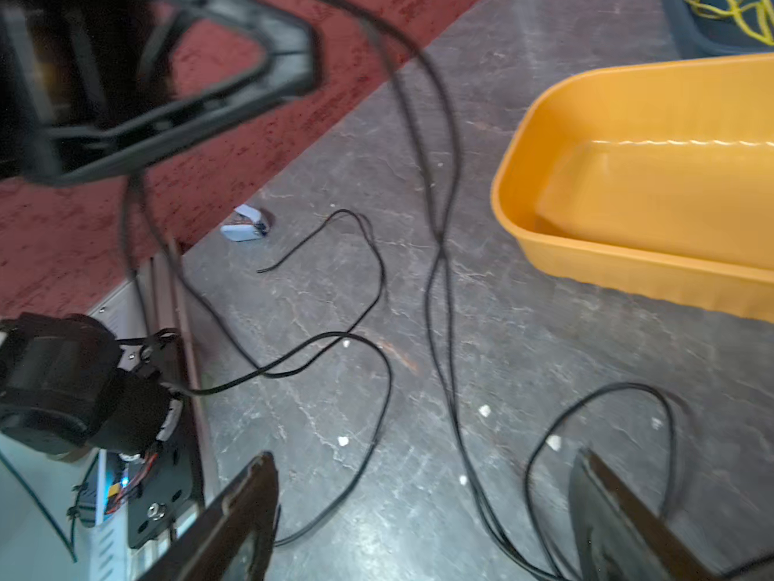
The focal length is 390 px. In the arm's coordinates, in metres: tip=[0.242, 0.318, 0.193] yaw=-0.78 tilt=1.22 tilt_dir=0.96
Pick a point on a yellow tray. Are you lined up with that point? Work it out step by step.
Yellow tray: at (766, 186)
Spot straight below the gripper: (548, 557)
Error right in the picture ≈ 0.195 m
Error up in the picture ≈ 0.188 m
Picture right, in the arm's axes = (cos(yaw), sin(yaw)) = (cos(-0.78), sin(-0.78)) = (0.711, -0.703)
Picture up, in the arm's axes = (-sin(yaw), cos(yaw)) = (0.703, 0.711)
Move = error right × picture right + error up × picture up = 0.195 × (0.711, -0.703) + 0.188 × (0.703, 0.711) = (0.271, -0.003) m
Goal = tip + move = (0.242, 0.318) + (0.271, -0.003) = (0.513, 0.315) m
Length of the move = √(0.271² + (-0.003)²) = 0.271 m
Lined up (within 0.02 m)? 0.271 ≥ 0.02, so no
